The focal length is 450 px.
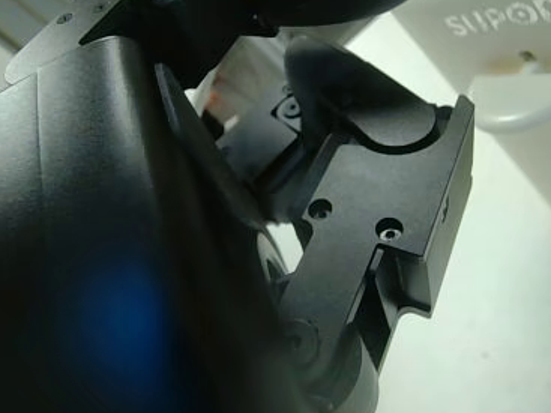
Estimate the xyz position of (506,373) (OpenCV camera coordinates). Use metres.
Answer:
(0.105, 0.075, 0.206)

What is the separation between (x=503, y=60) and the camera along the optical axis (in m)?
0.127

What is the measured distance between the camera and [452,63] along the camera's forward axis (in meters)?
0.146

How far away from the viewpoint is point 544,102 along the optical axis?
113 mm

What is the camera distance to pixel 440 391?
227 mm

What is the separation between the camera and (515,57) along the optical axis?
122mm

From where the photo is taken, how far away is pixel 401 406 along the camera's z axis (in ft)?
0.781

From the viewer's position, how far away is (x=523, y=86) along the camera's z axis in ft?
0.397

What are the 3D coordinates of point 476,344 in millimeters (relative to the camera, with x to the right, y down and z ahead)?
(99, 68, 224)

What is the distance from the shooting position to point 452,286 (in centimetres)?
25.4

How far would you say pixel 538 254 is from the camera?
0.225 meters

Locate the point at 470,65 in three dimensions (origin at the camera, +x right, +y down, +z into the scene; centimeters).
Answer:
(6.4, -4.6, 13.9)
